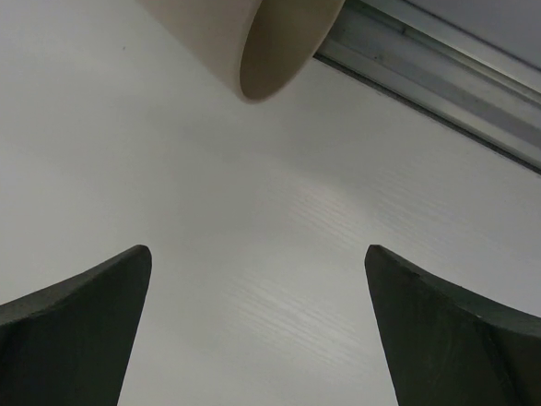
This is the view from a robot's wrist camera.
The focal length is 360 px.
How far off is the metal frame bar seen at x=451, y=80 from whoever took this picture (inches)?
Roughly 7.7 inches.
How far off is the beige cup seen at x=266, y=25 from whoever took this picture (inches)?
Roughly 7.6 inches.
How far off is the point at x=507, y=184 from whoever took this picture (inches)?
Roughly 8.1 inches.
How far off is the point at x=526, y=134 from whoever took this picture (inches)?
Roughly 7.7 inches.
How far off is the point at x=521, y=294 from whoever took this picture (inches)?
Roughly 8.8 inches.
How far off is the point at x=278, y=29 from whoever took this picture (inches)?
Roughly 7.6 inches.
